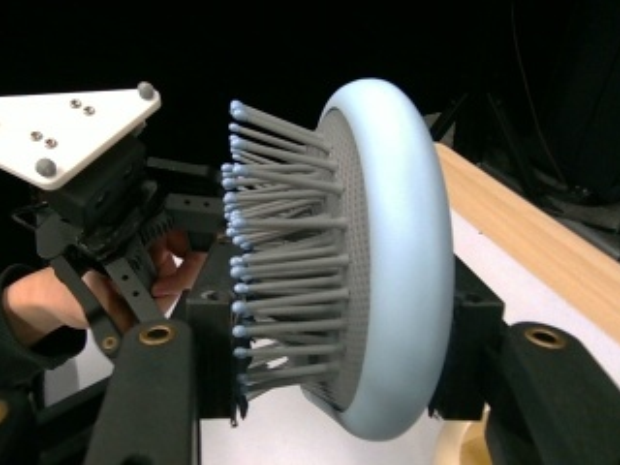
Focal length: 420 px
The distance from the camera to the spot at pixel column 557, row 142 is 135.4 centimetres.
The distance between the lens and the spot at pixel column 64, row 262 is 19.1 centimetres.
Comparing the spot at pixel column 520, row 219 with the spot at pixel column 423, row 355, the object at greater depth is the spot at pixel column 520, row 219.
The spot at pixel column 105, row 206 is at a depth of 19.6 centimetres.
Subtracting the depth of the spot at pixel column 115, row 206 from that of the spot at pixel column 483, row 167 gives 136.7 centimetres.
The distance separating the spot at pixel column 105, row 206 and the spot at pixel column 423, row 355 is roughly 17.7 centimetres.
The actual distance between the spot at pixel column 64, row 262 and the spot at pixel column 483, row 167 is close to 158.7 centimetres.
